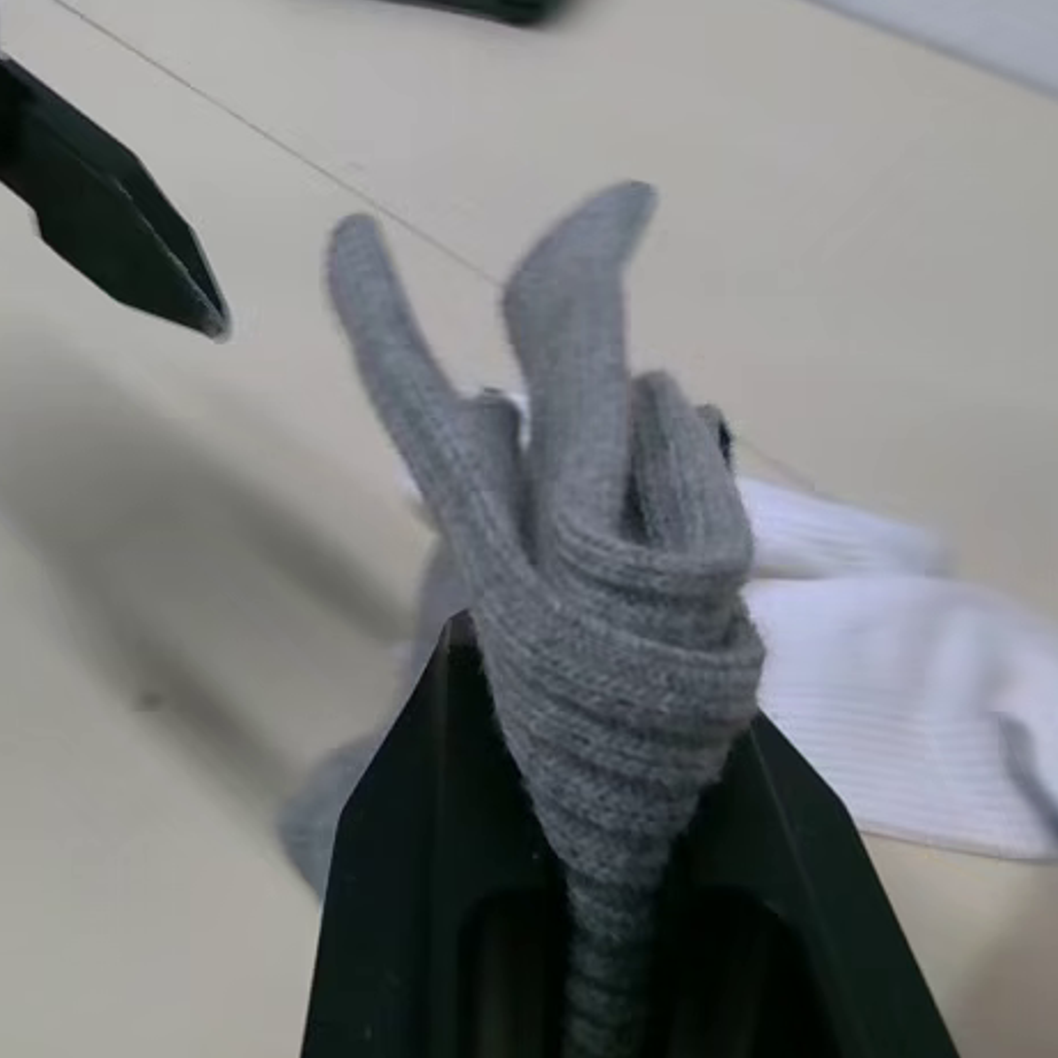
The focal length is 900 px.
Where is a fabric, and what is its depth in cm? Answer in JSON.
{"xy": [600, 540], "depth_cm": 6.0}
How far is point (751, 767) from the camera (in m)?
0.066
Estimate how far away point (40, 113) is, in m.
0.176
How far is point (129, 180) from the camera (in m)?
0.168
